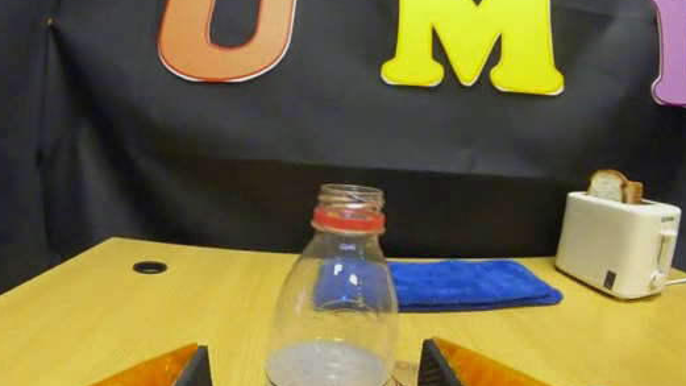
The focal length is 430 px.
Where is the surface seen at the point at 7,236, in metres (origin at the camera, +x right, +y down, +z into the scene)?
(-0.613, 0.097, 0.590)

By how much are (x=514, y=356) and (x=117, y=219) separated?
2.320 ft

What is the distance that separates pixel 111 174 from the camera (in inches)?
27.94

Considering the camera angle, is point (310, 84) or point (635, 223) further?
point (310, 84)

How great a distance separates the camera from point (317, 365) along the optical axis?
0.481ft

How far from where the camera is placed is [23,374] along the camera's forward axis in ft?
0.789

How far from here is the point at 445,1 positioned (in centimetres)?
66.5

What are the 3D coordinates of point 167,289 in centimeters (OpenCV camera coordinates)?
(-22.4, 14.3, 49.8)

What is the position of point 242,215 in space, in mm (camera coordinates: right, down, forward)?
(-173, 45, 713)

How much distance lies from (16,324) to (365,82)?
2.097 ft

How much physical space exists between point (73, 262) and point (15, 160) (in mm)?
286

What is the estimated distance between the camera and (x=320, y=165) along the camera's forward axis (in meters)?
0.693

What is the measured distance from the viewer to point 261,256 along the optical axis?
68.6 cm

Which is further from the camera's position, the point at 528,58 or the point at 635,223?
the point at 528,58

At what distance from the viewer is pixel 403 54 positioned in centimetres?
68.1

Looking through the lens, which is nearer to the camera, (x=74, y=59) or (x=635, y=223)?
(x=635, y=223)

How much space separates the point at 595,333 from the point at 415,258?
0.360m

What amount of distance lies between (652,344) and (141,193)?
83.3 cm

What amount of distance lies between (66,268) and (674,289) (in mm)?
957

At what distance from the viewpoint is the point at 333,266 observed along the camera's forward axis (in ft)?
0.506

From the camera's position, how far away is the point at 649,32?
24.67 inches
